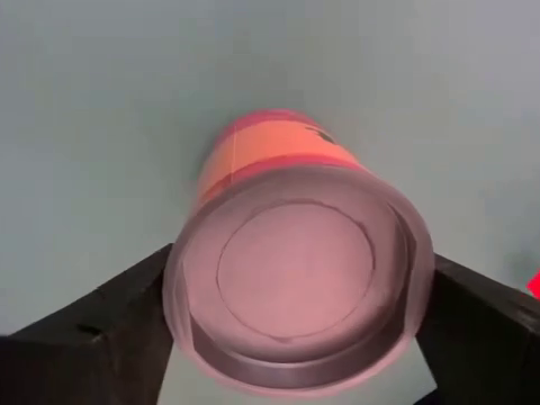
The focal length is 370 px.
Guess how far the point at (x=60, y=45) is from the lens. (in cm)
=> 14.5
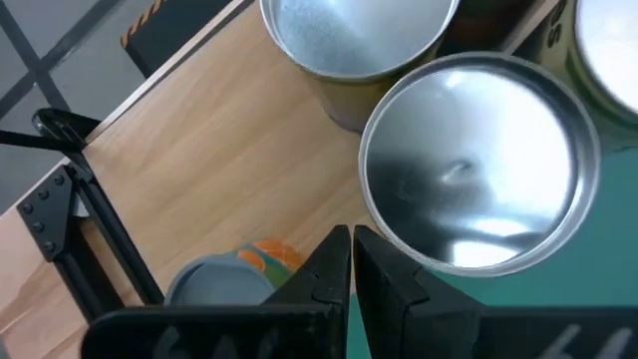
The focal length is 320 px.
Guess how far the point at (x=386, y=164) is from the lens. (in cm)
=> 11.7
